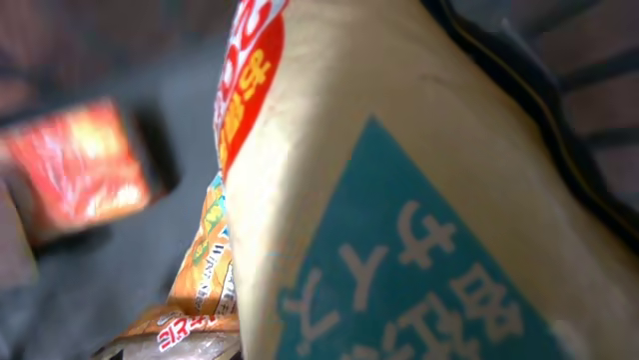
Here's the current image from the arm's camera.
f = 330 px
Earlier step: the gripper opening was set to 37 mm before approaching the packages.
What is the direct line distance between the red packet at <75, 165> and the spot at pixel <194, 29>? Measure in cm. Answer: 8.9 centimeters
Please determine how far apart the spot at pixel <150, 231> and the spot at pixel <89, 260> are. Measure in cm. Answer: 3.8 centimeters
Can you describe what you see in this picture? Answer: A large beige package with a teal triangle and Japanese writing fills much of the view, with an orange packet partly behind it and a blurry red item to the left on a dark grey surface.
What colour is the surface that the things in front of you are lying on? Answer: Dark grey
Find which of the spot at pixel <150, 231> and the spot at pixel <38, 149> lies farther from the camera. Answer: the spot at pixel <150, 231>
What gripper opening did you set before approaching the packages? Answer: 37 mm
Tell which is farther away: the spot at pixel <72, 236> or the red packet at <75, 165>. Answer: the spot at pixel <72, 236>
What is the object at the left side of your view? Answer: It is a blurry, shiny red item that looks like a packet or a small box.
